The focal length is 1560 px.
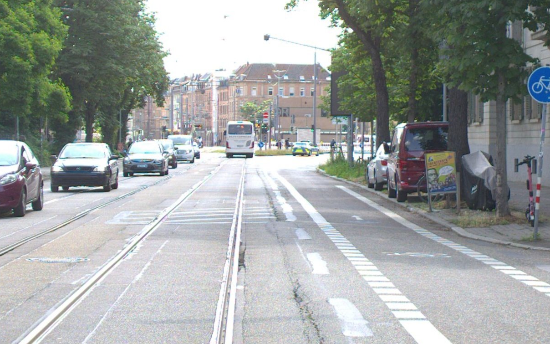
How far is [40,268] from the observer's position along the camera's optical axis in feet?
59.1

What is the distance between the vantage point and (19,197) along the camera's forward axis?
2951 centimetres

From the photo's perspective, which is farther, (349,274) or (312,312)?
(349,274)

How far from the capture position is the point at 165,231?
25718 millimetres

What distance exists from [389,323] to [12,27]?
56.5 m

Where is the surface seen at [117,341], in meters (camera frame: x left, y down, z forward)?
(1.18, 1.26, 11.65)

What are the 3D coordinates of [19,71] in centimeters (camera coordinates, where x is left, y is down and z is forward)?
(1163, -453, 7104)

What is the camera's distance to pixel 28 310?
44.7 feet

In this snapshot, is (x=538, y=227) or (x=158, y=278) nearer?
(x=158, y=278)

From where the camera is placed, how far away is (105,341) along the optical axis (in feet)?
38.1

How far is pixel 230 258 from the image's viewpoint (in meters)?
19.9

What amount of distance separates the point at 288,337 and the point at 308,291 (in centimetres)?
373

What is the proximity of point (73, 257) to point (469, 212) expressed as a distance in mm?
15104

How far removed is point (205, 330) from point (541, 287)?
5.21 meters

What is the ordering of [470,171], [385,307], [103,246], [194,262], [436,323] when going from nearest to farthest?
[436,323] < [385,307] < [194,262] < [103,246] < [470,171]

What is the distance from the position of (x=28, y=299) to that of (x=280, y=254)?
20.6 ft

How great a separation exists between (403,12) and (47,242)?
23.4 metres

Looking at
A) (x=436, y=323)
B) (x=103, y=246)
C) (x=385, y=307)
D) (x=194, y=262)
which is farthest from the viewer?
(x=103, y=246)

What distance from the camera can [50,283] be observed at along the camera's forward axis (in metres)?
16.2

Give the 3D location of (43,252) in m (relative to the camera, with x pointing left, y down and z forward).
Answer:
(3.05, 1.05, 20.52)

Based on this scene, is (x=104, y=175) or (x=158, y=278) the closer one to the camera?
(x=158, y=278)

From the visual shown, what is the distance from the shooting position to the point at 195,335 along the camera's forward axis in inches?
475

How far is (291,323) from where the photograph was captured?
12934mm
